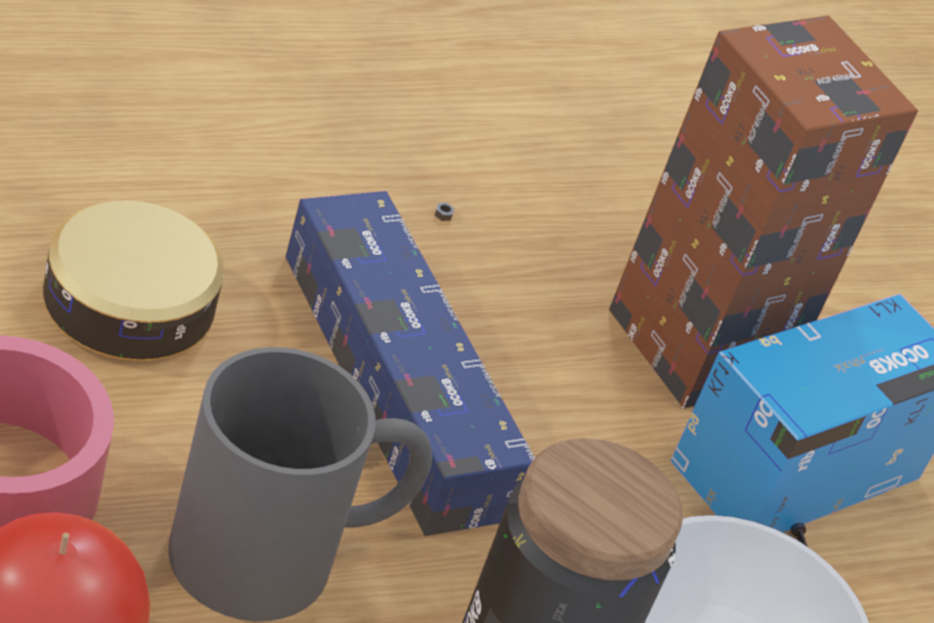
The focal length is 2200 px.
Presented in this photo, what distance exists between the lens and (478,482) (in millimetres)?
1012

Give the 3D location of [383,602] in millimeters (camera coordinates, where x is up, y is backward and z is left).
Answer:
(-131, -993, 38)

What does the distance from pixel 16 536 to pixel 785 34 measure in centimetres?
44.2

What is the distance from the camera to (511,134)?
1.268 metres

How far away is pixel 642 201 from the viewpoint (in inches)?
49.31

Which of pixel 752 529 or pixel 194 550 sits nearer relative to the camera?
pixel 194 550

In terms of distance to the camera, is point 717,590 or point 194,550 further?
point 717,590

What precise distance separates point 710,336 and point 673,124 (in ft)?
0.808

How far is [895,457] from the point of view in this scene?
1.101 metres

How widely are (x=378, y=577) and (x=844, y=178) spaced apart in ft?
0.961

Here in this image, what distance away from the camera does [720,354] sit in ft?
3.451

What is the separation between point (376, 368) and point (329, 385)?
96 millimetres

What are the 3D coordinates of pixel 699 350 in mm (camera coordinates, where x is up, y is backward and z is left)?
(-20, -1113, -117)

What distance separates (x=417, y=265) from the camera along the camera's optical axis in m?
1.101

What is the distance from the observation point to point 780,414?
1030 millimetres

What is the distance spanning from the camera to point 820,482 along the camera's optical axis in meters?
1.069

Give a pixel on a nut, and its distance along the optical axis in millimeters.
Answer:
(446,213), 1194 millimeters
